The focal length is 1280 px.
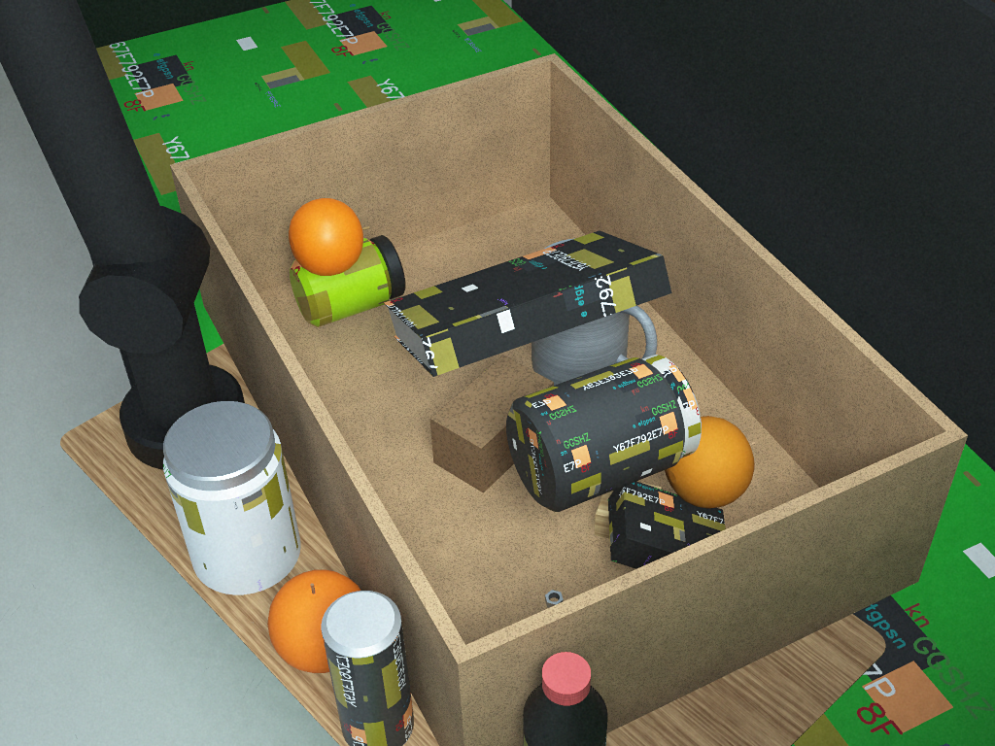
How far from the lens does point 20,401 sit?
2158mm

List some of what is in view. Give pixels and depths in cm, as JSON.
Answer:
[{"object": "can", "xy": [368, 669], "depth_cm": 84.3}]

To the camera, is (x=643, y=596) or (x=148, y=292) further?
(x=148, y=292)

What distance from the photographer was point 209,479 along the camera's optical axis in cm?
93.2

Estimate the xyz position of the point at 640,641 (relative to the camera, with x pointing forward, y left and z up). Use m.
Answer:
(0.870, -0.097, -0.182)

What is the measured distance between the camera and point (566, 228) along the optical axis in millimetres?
1358

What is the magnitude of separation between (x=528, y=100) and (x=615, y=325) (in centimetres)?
29.7

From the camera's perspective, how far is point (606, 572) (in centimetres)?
103.3

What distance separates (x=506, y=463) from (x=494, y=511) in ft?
0.154

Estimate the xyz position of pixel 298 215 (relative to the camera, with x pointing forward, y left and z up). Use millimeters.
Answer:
(1168, 181, 144)

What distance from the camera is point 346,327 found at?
1253 mm

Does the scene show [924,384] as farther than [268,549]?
Yes

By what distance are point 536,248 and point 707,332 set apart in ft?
0.779

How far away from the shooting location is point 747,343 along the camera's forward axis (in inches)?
44.07

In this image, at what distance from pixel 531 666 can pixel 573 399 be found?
19.7cm

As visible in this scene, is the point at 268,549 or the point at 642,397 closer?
the point at 642,397

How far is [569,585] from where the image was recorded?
1.025 metres

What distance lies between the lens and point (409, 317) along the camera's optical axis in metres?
1.017
